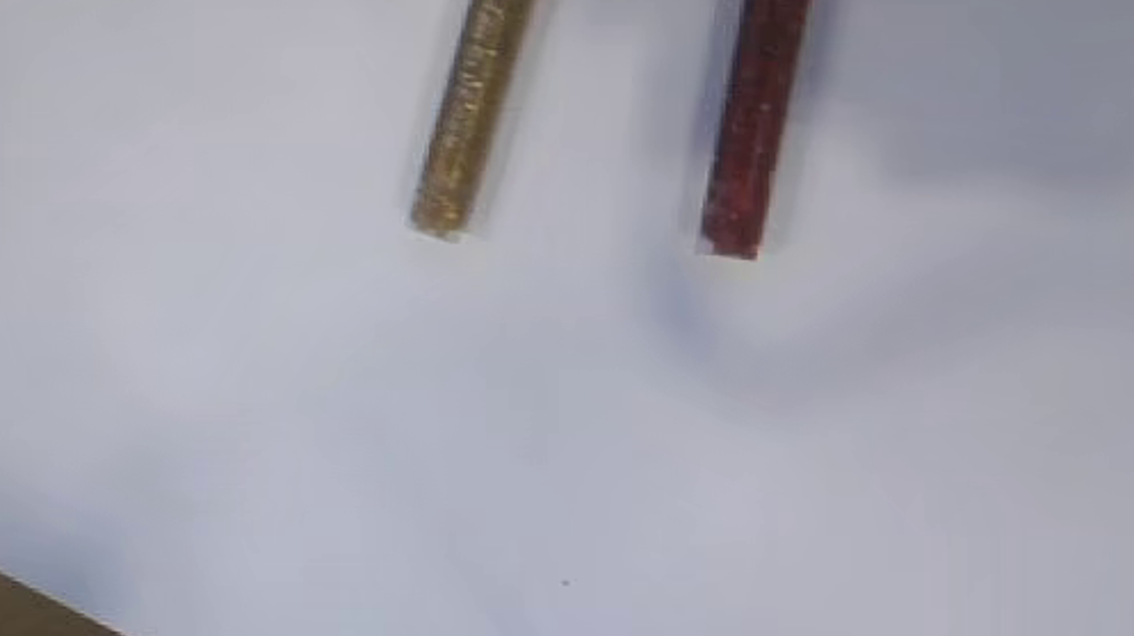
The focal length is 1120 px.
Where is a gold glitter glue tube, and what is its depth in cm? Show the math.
Position in the image: (457, 133)
Edge pixels: (448, 81), (503, 97)
Apparent span = √((503 - 448)² + (97 - 81)²) = 57 px
Real span ≈ 1.4 cm
Depth = focal length × real span / apparent span = 1120 × 1.4 / 57 = 27.5 cm
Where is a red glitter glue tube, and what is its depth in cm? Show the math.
Position in the image: (776, 14)
Edge pixels: (728, 95), (786, 107)
Apparent span = √((786 - 728)² + (107 - 95)²) = 59 px
Real span ≈ 1.3 cm
Depth = focal length × real span / apparent span = 1120 × 1.3 / 59 = 24.7 cm
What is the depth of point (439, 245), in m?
0.294
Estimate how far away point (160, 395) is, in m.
0.336
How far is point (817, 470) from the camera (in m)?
0.275
